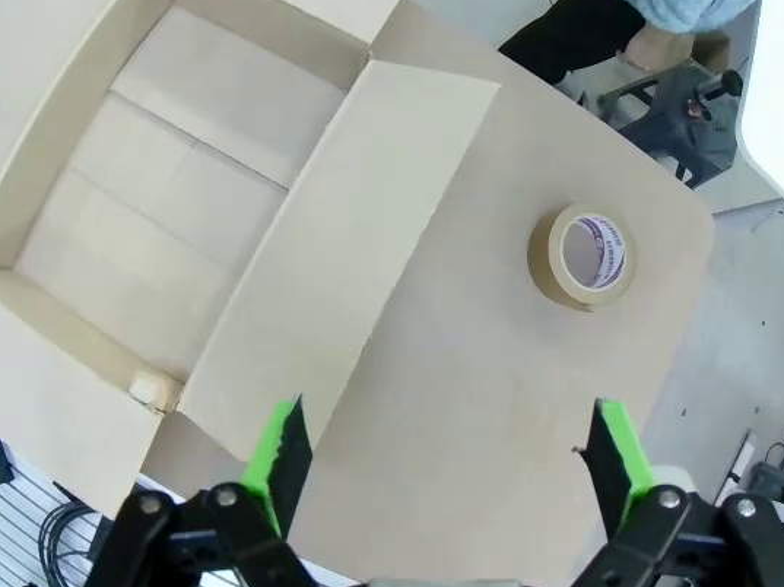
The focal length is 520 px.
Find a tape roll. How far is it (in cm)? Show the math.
Position in the image: (583, 250)
Endpoints: (569, 305), (594, 207)
Apparent size = sqrt((594 - 569)**2 + (305 - 207)**2) = 101 px
True size ~ 10.7 cm
Distance from the camera = focal length * true size / apparent size = 520 * 10.7 / 101 = 55.1 cm
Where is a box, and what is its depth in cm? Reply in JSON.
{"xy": [196, 184], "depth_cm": 48.9}
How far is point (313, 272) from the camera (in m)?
0.381
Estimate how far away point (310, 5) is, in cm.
41.8
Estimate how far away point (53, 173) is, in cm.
44.1
